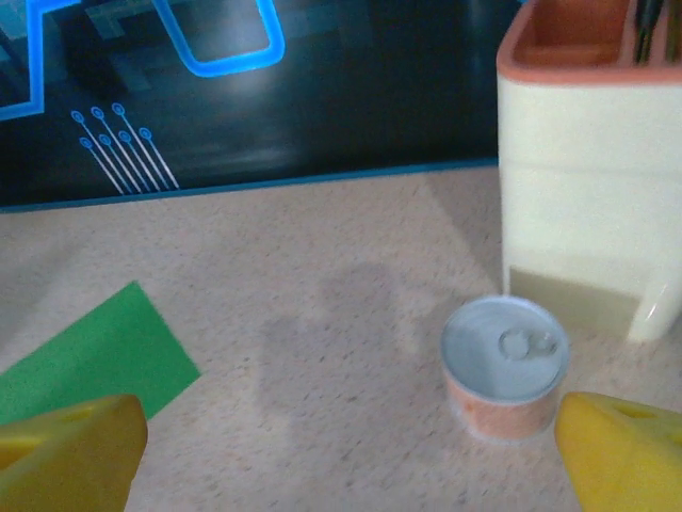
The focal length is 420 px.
Measured from the fingertips, the cream holder at <575, 193> is 19.1 cm away.
Ignoring sideways offset, the small round can at <503, 367> is ahead of the fingertips along the gripper's pointing direction by 12.7 cm.
Taken left-right from the claw, the small round can at <503, 367> is located 9.4 cm to the right.
